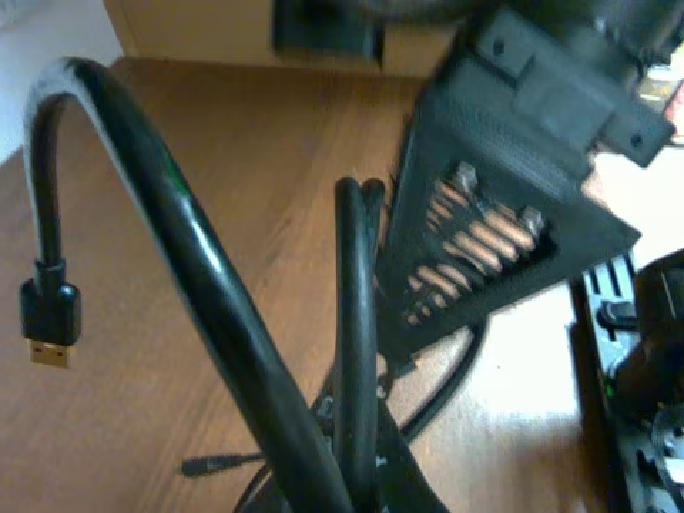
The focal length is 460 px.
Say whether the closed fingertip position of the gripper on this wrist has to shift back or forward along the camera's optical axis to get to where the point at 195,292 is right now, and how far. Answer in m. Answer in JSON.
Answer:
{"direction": "back", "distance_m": 0.038}

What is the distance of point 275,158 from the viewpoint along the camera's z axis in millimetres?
636

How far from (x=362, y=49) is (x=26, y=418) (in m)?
0.424

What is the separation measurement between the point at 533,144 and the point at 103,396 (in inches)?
16.66

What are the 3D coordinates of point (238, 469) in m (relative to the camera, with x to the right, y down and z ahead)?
(-0.081, 0.168, 0.366)

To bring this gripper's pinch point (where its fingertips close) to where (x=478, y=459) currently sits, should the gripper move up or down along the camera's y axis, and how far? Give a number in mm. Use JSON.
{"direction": "down", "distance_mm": 128}

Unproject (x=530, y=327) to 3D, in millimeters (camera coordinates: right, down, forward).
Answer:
(185, 69, 444)

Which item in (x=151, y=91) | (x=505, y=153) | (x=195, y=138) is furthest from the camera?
(x=151, y=91)

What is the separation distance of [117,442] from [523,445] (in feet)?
1.092

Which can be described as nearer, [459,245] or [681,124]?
[459,245]

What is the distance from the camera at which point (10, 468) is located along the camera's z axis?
0.375 m

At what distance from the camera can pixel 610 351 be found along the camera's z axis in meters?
0.392

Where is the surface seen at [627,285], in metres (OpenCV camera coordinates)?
(0.286, 0.029, 0.449)

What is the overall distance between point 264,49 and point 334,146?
0.931 ft

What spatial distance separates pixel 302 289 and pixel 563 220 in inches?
15.15

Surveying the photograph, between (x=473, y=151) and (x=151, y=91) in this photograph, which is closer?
(x=473, y=151)

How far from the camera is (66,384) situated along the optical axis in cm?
42.1

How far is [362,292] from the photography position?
82 millimetres

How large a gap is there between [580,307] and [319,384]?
27.3cm

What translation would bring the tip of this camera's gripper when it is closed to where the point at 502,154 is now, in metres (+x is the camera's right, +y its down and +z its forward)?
(0.037, -0.059, 0.017)

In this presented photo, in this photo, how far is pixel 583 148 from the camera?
119mm

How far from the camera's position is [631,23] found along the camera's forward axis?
13.0cm

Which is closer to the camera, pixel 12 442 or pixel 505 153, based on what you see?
pixel 505 153

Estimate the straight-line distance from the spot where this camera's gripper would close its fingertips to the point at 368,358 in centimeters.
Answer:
2.4

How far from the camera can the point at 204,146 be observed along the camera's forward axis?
66.2 cm

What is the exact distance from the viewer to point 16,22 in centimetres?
63.9

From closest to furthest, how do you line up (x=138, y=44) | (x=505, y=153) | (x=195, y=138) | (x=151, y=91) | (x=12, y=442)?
(x=505, y=153), (x=12, y=442), (x=195, y=138), (x=151, y=91), (x=138, y=44)
